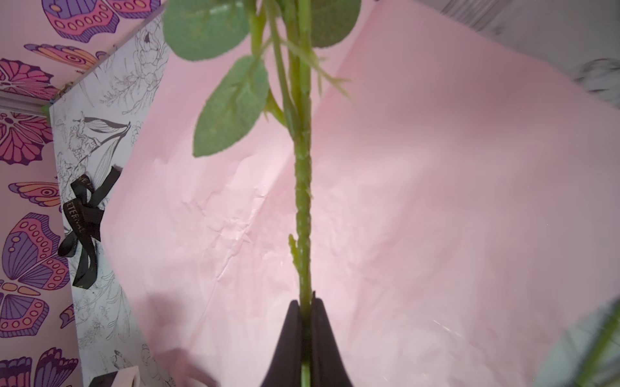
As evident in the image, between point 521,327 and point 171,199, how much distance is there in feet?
1.36

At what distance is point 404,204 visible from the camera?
19.5 cm

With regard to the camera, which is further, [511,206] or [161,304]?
[161,304]

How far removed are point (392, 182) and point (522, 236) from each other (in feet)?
0.32

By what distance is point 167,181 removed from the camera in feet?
1.12

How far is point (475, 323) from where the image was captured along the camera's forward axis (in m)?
0.18

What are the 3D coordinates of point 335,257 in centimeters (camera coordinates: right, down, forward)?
(3.2, 6.7, 22.5)

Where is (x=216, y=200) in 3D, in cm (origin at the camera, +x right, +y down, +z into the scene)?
(-11.9, 1.5, 29.6)

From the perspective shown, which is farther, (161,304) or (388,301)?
(161,304)

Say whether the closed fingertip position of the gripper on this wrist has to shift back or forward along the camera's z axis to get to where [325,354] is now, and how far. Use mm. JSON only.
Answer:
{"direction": "back", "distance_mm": 29}

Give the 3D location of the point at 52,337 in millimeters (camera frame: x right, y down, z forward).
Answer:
(-614, 341, 530)

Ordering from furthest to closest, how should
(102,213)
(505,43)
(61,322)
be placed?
(61,322), (102,213), (505,43)

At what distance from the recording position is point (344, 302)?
0.22m

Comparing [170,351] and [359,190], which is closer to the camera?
[359,190]

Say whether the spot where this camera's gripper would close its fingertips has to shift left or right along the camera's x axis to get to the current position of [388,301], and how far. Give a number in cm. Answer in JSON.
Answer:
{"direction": "right", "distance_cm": 8.0}

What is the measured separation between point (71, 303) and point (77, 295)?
4.19 inches

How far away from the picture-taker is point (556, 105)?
5.95 inches

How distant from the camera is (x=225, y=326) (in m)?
0.30

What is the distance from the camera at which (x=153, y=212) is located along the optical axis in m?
0.36

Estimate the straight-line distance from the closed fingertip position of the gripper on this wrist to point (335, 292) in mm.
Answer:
145

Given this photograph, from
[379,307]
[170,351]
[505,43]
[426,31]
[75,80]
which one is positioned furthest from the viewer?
[75,80]

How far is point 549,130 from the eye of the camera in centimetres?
15.3

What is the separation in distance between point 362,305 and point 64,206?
23.32 inches

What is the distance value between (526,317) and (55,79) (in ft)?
2.84

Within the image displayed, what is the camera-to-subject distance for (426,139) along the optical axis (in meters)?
0.19

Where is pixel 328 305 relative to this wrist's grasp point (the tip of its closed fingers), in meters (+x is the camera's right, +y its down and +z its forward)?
(0.027, 0.065, 0.136)
